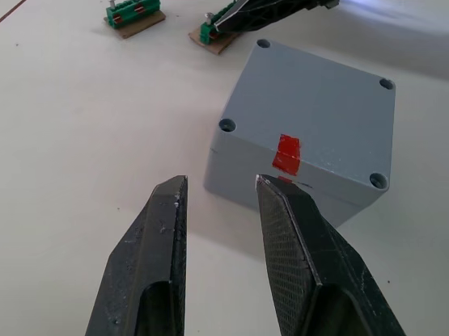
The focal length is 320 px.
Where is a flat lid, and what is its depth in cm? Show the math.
Pixel: (321, 111)
Edge pixels: (234, 89), (392, 141)
Apparent size = √((392 - 234)² + (141 - 89)²) = 166 px
True size ≈ 7.5 cm
Depth = focal length × true size / apparent size = 320 × 7.5 / 166 = 14.5 cm
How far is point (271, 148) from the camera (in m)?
0.14
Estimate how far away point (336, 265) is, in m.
0.06
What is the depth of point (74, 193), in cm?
17.7
